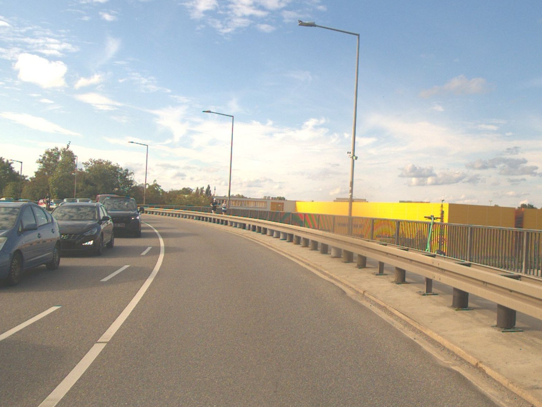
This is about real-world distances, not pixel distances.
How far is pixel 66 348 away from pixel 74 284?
5.20m

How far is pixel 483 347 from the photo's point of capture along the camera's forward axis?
19.4 feet

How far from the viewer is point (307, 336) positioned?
6.74m

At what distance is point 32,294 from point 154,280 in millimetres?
2372

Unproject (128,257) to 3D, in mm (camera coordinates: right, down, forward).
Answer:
(-3996, 1442, 16591)

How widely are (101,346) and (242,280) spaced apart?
559cm

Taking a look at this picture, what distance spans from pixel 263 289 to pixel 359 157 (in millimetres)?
15268

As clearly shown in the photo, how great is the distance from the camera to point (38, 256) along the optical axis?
11.9 m

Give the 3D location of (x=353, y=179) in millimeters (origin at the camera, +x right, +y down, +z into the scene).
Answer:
(3548, -959, 25010)

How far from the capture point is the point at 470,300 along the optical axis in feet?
27.4

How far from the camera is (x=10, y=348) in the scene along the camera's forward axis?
20.2 ft

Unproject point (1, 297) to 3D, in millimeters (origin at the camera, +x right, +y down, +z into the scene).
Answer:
(-4285, 1429, 9416)

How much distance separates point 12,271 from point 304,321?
5.90 m

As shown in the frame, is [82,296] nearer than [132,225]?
Yes

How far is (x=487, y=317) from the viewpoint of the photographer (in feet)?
24.3

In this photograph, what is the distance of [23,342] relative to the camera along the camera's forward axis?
6.49 m

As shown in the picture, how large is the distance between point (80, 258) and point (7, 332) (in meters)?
9.43

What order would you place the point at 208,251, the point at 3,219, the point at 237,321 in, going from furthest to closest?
the point at 208,251
the point at 3,219
the point at 237,321

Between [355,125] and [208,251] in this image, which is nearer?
[208,251]

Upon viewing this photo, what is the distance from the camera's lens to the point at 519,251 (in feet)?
39.1

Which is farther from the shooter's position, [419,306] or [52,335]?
[419,306]

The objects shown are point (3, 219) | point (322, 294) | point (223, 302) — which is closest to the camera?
point (223, 302)

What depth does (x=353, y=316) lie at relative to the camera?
26.5 feet
